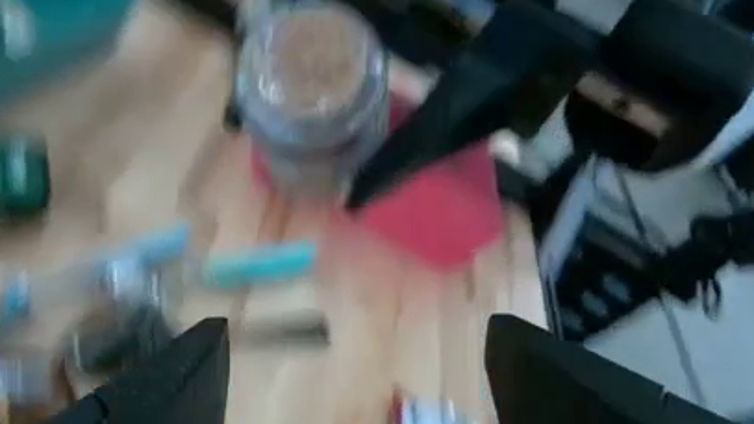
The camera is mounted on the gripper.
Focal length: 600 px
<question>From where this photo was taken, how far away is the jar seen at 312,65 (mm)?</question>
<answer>144mm.</answer>
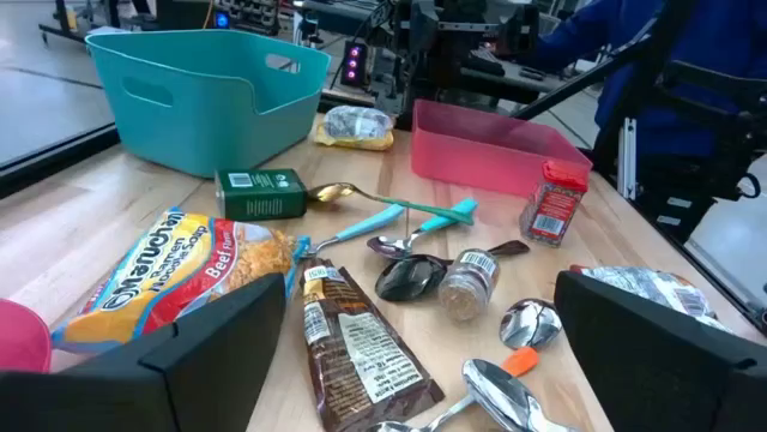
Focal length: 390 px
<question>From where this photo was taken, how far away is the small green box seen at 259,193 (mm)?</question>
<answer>369mm.</answer>
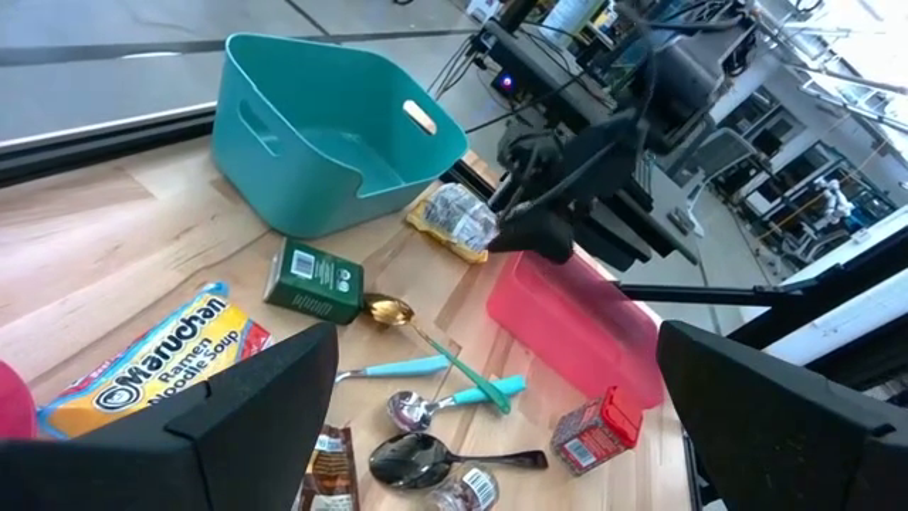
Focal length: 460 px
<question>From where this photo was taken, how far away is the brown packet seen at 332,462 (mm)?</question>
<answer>314mm.</answer>
